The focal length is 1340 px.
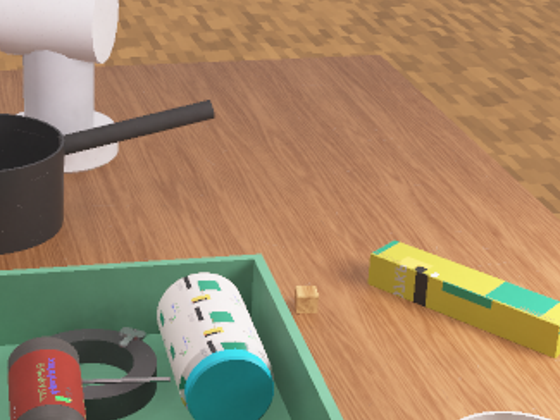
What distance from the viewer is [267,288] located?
1198 millimetres

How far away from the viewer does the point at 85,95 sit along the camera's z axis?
5.245 ft

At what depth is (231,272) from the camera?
1.250 metres

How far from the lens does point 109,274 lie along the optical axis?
1220 mm

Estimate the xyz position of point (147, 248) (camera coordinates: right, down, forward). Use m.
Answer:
(-0.141, 0.041, 1.425)

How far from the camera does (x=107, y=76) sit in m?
1.917

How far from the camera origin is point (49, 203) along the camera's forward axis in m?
1.414

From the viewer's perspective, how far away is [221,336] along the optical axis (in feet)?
3.621

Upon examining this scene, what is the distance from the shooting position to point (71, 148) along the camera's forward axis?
1447mm

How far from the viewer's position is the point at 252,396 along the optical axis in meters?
1.101
